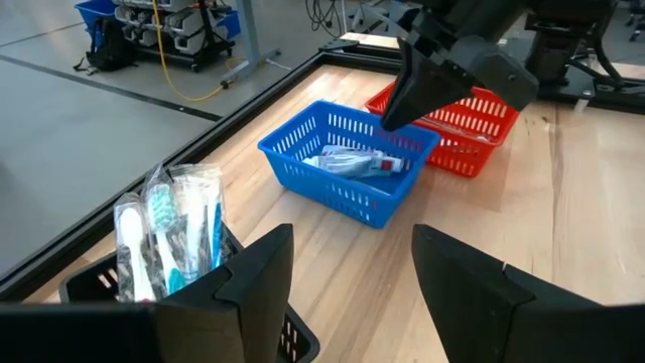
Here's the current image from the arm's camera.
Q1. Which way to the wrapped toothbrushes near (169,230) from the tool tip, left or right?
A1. Left.

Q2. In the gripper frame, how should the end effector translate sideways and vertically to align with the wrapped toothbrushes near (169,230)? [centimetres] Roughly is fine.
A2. 12 cm left and 6 cm down.

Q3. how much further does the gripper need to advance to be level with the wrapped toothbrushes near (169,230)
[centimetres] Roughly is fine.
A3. 12 cm.

